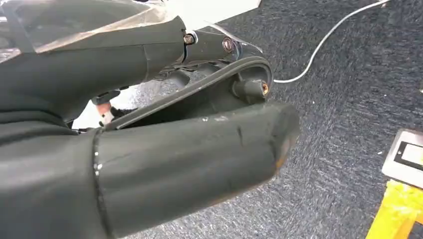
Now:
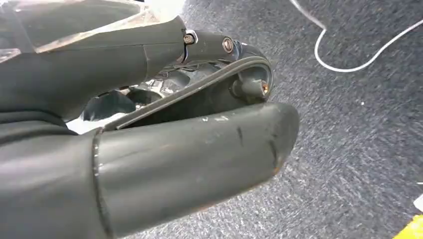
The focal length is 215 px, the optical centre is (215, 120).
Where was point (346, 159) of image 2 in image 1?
[317, 152]
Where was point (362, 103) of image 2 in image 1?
[313, 102]
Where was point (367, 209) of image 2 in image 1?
[349, 191]
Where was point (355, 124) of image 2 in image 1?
[314, 120]
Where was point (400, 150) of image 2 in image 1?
[355, 131]
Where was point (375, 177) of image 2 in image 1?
[345, 160]
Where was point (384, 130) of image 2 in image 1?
[337, 119]
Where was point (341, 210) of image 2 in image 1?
[329, 201]
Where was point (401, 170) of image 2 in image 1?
[362, 147]
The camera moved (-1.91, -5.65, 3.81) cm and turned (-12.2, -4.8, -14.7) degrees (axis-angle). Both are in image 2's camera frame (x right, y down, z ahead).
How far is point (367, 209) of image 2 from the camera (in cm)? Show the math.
Same point in image 1: (349, 191)
Lens distortion: small
With the camera's turn undone = (349, 191) rotated by (12.2, 4.8, 14.7) degrees = (349, 179)
Shift in y = 179 - 209 = -30 px
Pixels from centre = 179 - 120 = 59 px
Depth = (focal length · move down - pixels from centre · move ahead) / shift = (215 · (-5.65) - 59 · 3.81) / (-30) = (-1214.75 - 224.79) / (-30) = -1439.54 / (-30) = 48.0 cm
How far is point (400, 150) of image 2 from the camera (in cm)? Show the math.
Same point in image 1: (355, 131)
Lens distortion: small
With the camera's turn undone = (355, 131) rotated by (12.2, 4.8, 14.7) degrees = (379, 124)
Shift in y = 124 - 150 = -26 px
Pixels from centre = 124 - 120 = 4 px
Depth = (focal length · move down - pixels from centre · move ahead) / shift = (215 · (-5.65) - 4 · 3.81) / (-26) = (-1214.75 - 15.24) / (-26) = -1229.99 / (-26) = 47.3 cm
